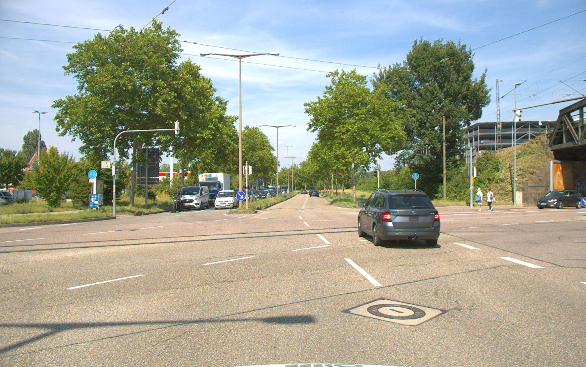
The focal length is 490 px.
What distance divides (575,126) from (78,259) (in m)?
45.1

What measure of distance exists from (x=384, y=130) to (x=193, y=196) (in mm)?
21311

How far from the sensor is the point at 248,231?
18.0 metres

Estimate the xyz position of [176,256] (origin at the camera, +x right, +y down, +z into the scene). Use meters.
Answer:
(-2.72, 1.61, 11.01)

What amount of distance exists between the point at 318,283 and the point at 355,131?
128 feet

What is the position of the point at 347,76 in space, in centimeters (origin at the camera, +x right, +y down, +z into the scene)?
(496, -994, 4955)

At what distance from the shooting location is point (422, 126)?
57332 mm

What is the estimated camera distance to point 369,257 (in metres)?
10.8

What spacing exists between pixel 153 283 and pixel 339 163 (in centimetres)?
5839

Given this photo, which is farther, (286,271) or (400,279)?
(286,271)

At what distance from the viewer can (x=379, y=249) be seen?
12.3 m

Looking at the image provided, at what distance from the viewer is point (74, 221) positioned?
2563 centimetres

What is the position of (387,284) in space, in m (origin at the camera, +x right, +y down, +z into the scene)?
(1.41, 1.57, 7.80)

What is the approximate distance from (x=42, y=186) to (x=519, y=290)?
41.8 m

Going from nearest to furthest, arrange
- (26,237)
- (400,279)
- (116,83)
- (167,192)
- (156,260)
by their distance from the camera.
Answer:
1. (400,279)
2. (156,260)
3. (26,237)
4. (116,83)
5. (167,192)

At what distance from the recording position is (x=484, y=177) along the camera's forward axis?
47.6 m

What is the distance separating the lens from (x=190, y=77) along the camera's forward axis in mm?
38459

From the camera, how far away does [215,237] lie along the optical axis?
50.5ft

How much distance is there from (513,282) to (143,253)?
7931 mm

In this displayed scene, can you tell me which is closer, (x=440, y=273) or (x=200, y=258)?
(x=440, y=273)

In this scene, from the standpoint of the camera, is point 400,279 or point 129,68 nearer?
point 400,279

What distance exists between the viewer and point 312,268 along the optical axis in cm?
945

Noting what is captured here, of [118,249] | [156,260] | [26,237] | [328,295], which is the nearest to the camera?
[328,295]
